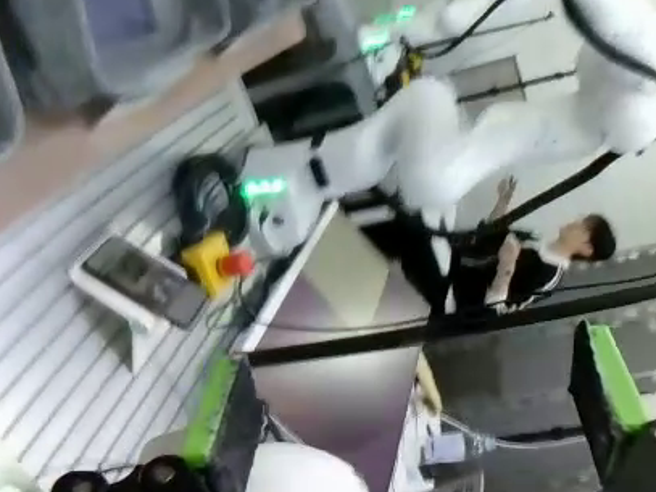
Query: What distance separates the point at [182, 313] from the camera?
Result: 670 mm
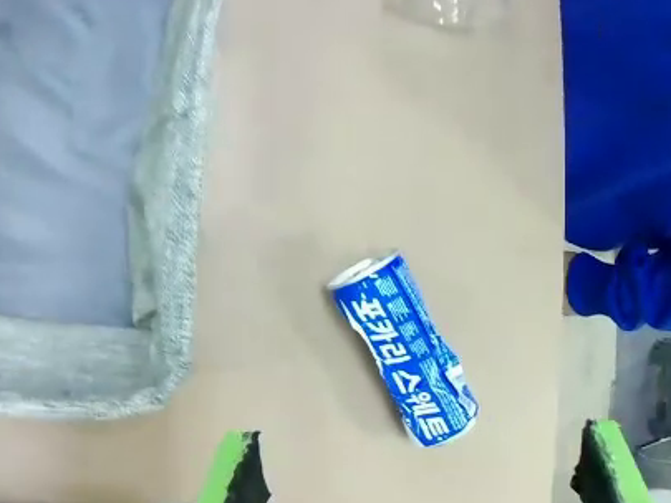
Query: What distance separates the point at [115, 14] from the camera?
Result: 344 mm
